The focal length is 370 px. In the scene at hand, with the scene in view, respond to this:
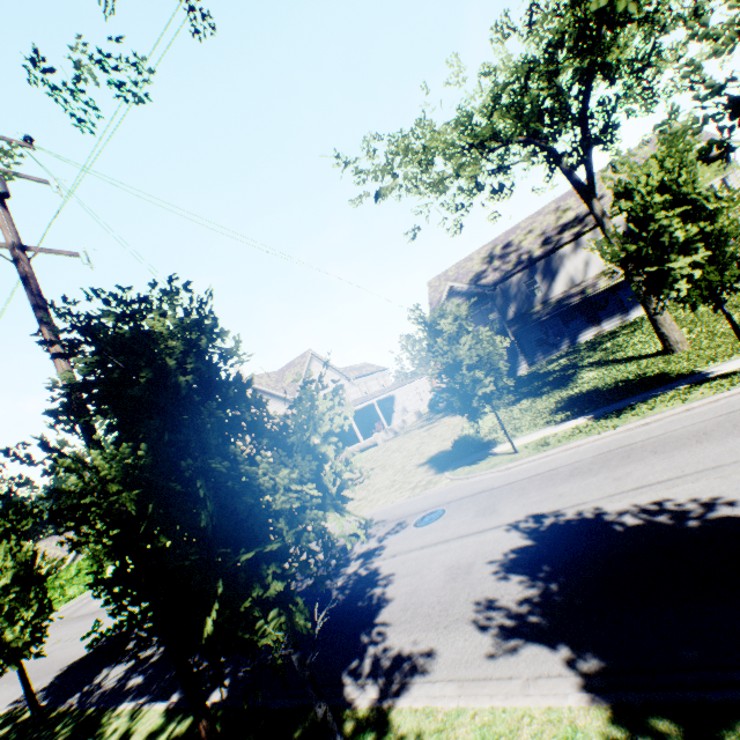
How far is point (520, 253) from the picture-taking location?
29.0 m

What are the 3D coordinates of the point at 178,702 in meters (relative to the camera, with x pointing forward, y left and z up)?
(7.81, 4.04, -7.02)

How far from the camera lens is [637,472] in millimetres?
8164

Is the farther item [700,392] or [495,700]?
[700,392]

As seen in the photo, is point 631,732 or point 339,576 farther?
point 339,576

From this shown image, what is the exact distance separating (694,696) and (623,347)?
19285mm

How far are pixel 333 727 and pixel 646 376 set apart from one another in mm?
15871

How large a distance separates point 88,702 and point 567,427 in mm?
17191

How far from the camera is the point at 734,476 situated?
6.40 m

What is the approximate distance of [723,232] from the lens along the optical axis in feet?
30.1

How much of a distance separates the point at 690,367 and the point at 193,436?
16.6 metres

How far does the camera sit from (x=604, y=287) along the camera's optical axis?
24781 millimetres

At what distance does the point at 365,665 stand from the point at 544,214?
3328cm

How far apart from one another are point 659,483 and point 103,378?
30.6ft

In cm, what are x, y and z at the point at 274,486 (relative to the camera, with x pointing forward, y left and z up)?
(429, 111, -135)

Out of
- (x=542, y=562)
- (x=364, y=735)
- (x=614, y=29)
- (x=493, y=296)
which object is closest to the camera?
(x=364, y=735)

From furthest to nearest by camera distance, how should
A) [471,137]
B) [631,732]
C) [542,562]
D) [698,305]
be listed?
1. [471,137]
2. [698,305]
3. [542,562]
4. [631,732]

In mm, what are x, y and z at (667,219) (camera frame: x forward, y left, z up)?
(9812, -7896, 4002)

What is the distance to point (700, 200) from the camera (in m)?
9.42

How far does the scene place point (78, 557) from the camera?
157 feet

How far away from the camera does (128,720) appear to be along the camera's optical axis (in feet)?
26.4

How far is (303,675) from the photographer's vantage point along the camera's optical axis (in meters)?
4.23
